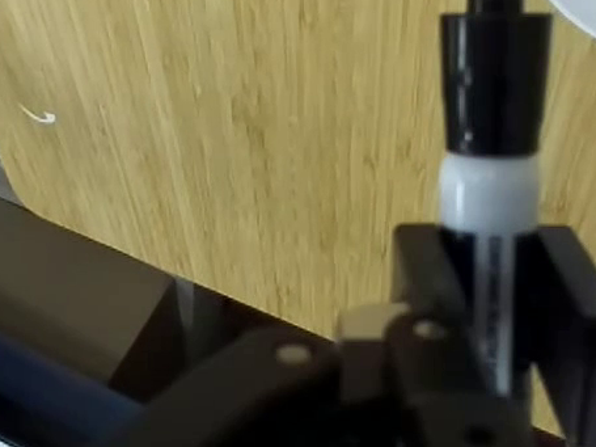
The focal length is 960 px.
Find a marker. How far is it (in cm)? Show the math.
Position in the image: (495, 39)
Opposite edges: (439, 189), (538, 191)
Size in pixels = √((538 − 439)² + (191 − 189)²) = 99 px
True size ≈ 1.6 cm
Depth = focal length × true size / size in pixels = 960 × 1.6 / 99 = 15.5 cm
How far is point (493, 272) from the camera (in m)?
0.159
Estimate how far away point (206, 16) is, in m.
0.416
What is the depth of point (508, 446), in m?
0.096
